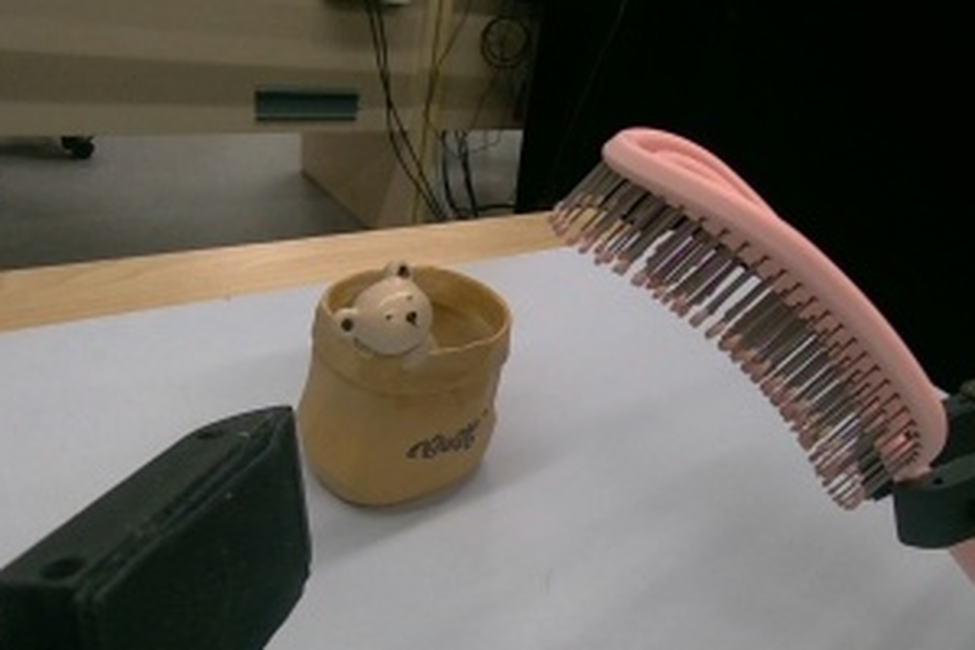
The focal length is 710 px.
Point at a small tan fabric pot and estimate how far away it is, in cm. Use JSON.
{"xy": [404, 388], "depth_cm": 26.1}
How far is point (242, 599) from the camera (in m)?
0.075
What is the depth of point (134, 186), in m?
1.745
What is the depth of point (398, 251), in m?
0.524
